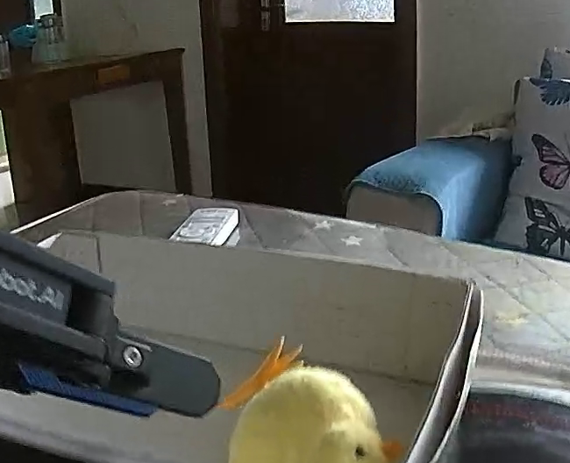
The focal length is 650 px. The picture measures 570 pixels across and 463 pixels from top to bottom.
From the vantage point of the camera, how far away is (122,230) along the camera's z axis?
67.6 cm

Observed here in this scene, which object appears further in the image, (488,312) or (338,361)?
(488,312)

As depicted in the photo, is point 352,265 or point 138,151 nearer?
point 352,265

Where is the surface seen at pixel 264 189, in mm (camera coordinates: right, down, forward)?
(-83, -171, 2653)

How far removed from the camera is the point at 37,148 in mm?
2955

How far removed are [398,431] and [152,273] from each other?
0.184 metres

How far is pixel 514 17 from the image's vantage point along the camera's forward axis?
1823 mm

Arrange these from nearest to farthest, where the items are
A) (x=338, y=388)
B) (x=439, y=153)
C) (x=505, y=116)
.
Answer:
(x=338, y=388) < (x=439, y=153) < (x=505, y=116)

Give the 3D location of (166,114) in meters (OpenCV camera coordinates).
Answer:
(-0.481, -0.492, 2.633)

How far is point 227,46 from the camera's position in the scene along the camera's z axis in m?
2.503

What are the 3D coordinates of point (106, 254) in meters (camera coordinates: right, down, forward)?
(-0.116, 0.013, 0.416)

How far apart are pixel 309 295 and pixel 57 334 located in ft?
0.830

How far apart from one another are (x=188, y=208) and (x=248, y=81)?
1953mm

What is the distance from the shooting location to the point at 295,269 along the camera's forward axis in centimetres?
37.0

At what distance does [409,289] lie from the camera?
0.346 m

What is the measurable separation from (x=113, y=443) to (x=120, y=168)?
2.668 m

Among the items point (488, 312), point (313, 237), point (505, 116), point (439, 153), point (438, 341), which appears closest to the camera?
point (438, 341)

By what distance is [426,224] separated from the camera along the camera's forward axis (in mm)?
1294

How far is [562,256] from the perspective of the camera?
1.422 metres

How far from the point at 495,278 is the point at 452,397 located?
0.960 ft

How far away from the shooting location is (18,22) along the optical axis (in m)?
3.164

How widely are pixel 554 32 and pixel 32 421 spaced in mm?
1855

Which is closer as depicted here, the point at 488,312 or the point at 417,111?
the point at 488,312
